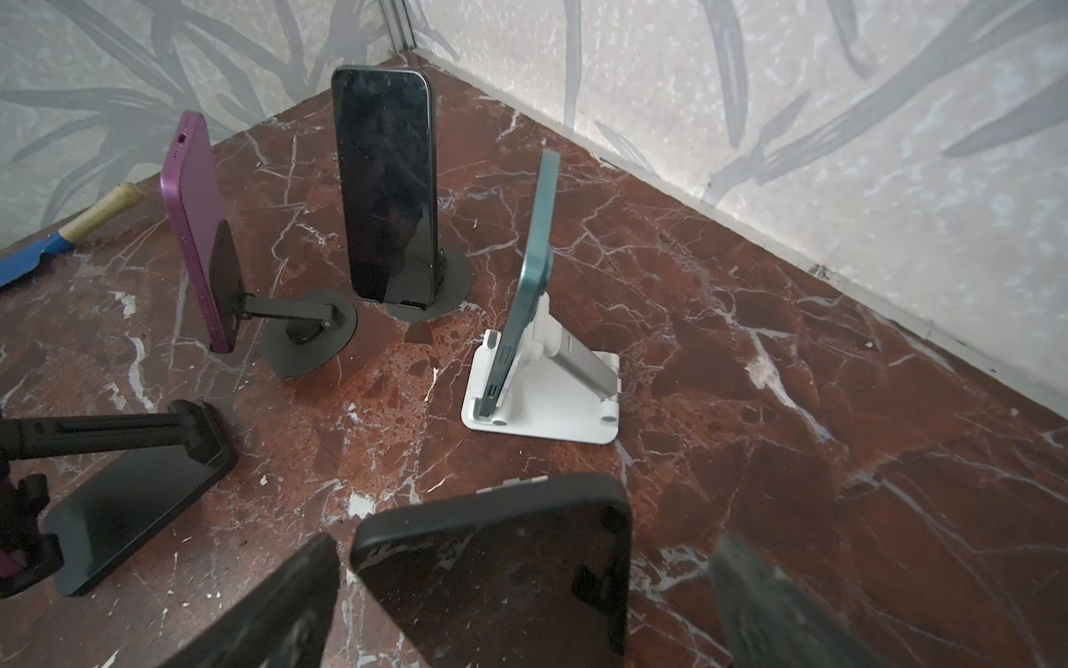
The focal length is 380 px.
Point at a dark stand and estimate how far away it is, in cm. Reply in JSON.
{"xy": [120, 509], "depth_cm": 26.2}
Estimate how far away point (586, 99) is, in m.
0.437
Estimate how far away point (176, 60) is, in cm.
51.0
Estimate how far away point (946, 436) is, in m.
0.236
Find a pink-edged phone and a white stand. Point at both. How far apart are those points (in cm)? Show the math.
Pink-edged phone: pixel (187, 177), depth ≈ 20.0 cm
White stand: pixel (550, 404), depth ≈ 26.4 cm
Gap in the image plane ≈ 23.4 cm
Depth gap = 26.4 − 20.0 = 6.4 cm
Straight-line distance = √(gap in the image plane² + depth gap²) = √(23.4² + 6.4²) = 24.3 cm
